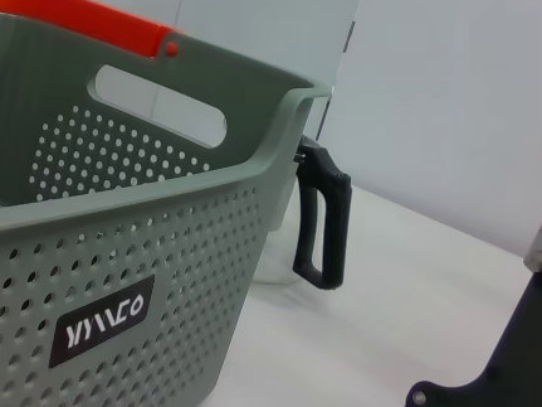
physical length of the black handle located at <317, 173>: 11 cm
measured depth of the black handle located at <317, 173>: 60 cm
